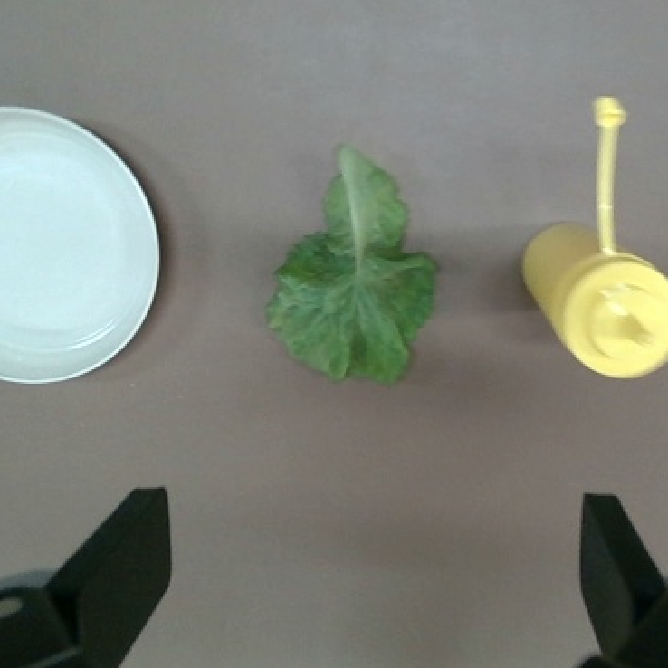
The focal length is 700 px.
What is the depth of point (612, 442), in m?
0.543
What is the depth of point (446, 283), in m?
0.524
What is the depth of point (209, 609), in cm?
56.9
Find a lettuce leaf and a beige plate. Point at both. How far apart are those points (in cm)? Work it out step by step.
Lettuce leaf: at (353, 283), depth ≈ 50.4 cm
Beige plate: at (19, 245), depth ≈ 51.2 cm
Gap in the image plane ≈ 24.9 cm
Depth gap = 51.2 - 50.4 = 0.8 cm
Total distance = √(gap in the image plane² + depth gap²) = √(24.9² + 0.8²) = 24.9 cm
